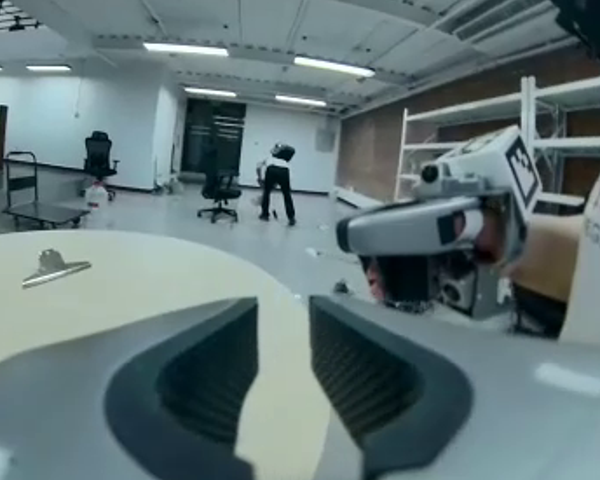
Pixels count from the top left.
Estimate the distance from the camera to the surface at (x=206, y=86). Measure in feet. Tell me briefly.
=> 14.0 ft from the camera.
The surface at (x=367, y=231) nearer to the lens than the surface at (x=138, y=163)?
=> yep
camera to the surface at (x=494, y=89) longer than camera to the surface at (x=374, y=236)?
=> yep
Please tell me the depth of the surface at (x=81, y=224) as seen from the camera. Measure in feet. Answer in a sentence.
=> The depth is 8.8 ft.
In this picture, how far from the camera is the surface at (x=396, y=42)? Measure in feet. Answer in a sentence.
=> That's 9.4 ft.
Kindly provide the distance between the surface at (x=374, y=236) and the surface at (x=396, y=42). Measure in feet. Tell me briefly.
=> 13.1 ft
